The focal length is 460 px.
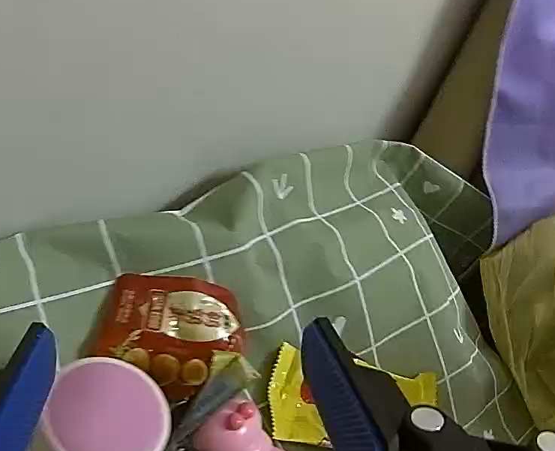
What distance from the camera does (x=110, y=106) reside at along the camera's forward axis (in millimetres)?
202

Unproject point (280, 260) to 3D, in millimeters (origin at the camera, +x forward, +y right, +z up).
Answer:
(279, 2, -21)

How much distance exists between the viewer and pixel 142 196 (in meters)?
0.261

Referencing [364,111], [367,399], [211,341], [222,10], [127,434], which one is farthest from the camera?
[364,111]

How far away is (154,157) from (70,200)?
52mm

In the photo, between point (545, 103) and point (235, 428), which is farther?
point (545, 103)

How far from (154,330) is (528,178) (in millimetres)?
355

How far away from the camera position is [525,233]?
382mm

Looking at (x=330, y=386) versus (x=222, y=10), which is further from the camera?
(x=222, y=10)

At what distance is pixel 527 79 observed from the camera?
35.0 centimetres

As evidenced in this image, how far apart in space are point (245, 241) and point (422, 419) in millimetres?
194

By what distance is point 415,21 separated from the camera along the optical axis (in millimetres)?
309

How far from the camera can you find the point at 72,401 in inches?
5.85

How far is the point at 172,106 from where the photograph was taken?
227mm

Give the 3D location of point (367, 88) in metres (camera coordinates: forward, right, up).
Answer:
(0.332, 0.070, 0.100)

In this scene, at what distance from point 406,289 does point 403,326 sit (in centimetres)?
2.6

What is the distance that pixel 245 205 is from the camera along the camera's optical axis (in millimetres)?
271

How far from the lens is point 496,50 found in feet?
1.090

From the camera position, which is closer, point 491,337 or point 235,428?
point 235,428

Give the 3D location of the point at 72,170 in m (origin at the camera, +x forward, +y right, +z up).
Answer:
(0.213, -0.101, 0.028)

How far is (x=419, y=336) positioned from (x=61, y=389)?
246 mm

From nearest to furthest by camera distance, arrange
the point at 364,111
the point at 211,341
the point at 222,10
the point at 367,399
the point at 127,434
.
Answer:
the point at 367,399 < the point at 127,434 < the point at 222,10 < the point at 211,341 < the point at 364,111

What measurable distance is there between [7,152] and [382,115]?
0.966 ft
